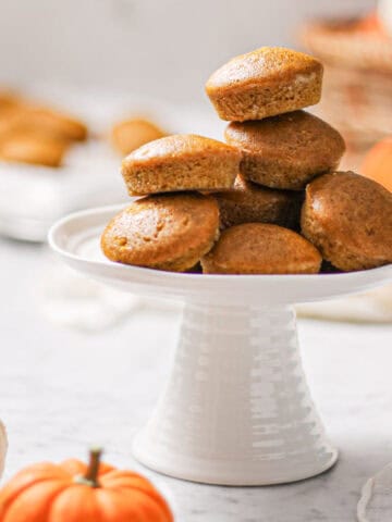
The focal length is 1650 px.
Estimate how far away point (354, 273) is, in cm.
91.0
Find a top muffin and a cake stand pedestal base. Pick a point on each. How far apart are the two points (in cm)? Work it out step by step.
Top muffin: pixel (265, 84), depth ≈ 93.7 cm
Cake stand pedestal base: pixel (236, 402), depth ≈ 97.4 cm
Offset across the image ≈ 18.6 cm
Depth offset = 97.4 - 93.7 = 3.7 cm
Distance = √(offset across the image² + depth offset²) = √(18.6² + 3.7²) = 19.0 cm
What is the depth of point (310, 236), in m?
0.94
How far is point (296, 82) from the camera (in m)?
0.94
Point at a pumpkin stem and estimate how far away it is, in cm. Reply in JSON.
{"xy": [92, 469], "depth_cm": 82.6}
